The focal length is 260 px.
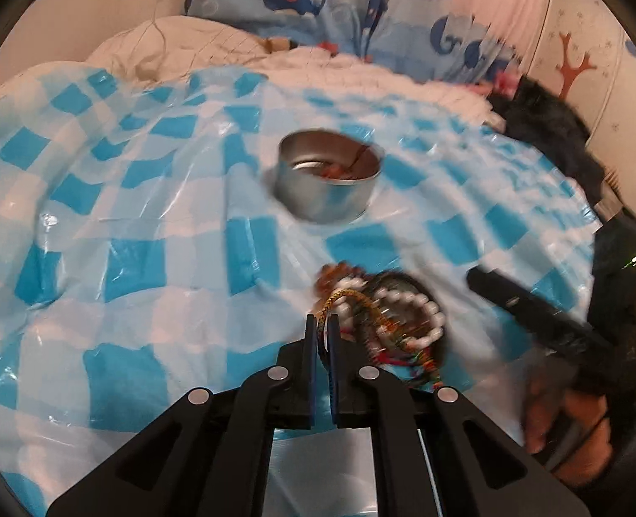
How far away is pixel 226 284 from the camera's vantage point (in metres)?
0.18

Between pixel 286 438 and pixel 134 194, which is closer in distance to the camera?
pixel 286 438

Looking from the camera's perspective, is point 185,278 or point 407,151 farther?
point 407,151

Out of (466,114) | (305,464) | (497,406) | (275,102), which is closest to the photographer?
(305,464)

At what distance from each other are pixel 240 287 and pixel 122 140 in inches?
12.56

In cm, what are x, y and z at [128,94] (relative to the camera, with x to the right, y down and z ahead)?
(-33.9, -29.3, 28.9)

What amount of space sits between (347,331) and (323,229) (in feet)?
0.33

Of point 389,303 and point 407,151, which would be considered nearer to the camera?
point 389,303

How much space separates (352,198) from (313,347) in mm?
153

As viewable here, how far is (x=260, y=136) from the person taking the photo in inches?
11.27

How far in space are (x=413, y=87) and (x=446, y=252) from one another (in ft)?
2.54

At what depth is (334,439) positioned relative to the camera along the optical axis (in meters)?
0.10

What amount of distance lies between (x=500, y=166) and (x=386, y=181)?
31.0 cm

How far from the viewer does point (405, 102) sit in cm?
49.7

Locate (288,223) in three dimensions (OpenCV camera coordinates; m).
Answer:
(-0.023, -0.027, 0.199)

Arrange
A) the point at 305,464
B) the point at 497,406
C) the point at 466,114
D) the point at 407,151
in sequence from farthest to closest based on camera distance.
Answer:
the point at 466,114 → the point at 407,151 → the point at 497,406 → the point at 305,464

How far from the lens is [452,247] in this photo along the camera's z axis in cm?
23.2

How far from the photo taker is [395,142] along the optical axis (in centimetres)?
37.2

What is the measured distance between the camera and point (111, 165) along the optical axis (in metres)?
0.22

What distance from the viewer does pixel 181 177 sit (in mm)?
198

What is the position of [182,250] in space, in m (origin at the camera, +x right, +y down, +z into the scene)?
(-0.108, -0.006, 0.184)

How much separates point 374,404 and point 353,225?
18.1 centimetres

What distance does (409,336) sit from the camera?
15.2cm
